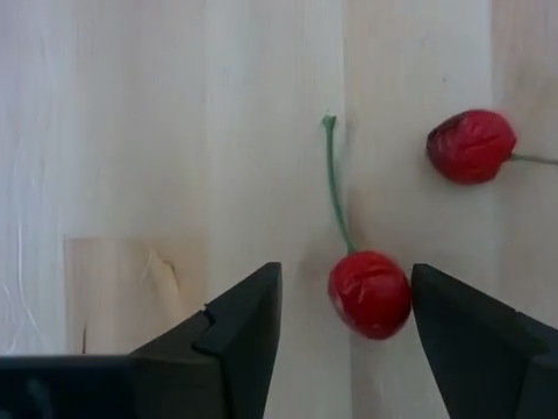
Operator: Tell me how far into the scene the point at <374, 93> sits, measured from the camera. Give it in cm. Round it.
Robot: 11 cm.
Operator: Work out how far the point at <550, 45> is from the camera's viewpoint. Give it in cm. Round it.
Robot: 11 cm.
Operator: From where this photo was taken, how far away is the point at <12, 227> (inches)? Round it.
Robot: 5 in.
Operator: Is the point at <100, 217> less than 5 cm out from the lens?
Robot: Nope.
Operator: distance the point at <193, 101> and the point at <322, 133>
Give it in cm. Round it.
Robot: 4 cm.
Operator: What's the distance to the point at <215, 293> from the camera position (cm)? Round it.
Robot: 12 cm.
